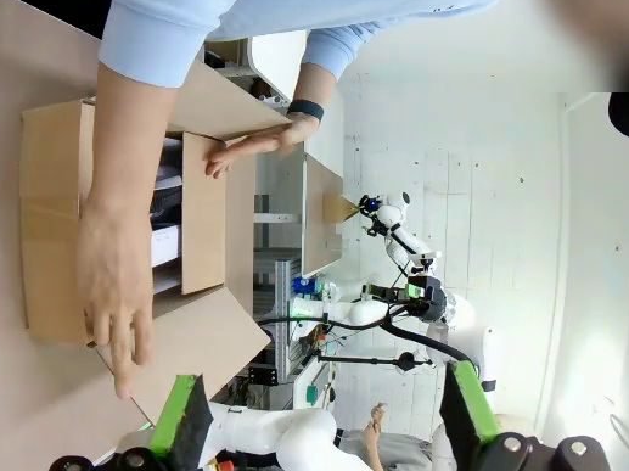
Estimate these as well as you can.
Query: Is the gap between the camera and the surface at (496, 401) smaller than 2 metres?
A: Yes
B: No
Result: B
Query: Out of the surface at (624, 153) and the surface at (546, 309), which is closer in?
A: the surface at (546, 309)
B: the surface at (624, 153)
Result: B
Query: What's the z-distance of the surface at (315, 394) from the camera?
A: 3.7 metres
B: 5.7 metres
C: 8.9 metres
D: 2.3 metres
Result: D
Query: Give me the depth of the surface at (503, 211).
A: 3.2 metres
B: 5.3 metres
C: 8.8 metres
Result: A
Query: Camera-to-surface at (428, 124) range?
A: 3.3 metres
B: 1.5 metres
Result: A
